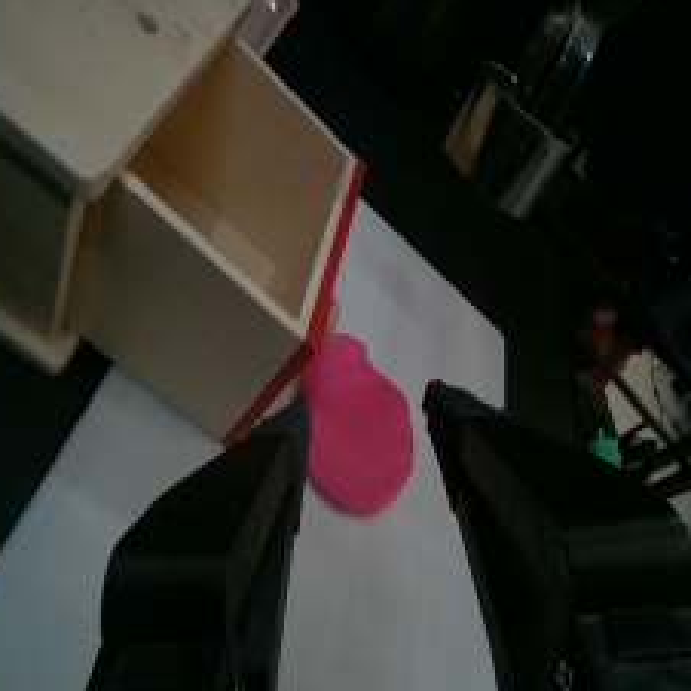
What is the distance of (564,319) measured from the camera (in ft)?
1.99

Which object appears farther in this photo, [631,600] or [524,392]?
[524,392]

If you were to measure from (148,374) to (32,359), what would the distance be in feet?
0.17

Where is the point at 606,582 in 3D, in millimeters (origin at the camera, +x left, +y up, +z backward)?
(-39, -26, -70)

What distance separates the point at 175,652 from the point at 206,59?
0.20 metres

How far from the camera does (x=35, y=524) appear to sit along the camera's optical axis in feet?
0.68

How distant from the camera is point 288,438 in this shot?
115mm

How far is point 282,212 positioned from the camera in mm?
294

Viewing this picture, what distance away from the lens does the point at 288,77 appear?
0.45 m

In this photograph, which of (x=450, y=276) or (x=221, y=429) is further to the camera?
(x=450, y=276)

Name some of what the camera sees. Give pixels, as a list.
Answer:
- wooden box [142,169]

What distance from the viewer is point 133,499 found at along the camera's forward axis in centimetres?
23.3

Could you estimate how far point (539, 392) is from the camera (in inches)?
19.61

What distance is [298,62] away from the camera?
46.5cm

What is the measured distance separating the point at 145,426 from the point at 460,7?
0.45 meters

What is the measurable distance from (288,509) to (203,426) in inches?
6.16

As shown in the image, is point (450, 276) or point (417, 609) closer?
point (417, 609)

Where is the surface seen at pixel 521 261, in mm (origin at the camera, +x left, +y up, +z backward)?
(-221, 79, -596)
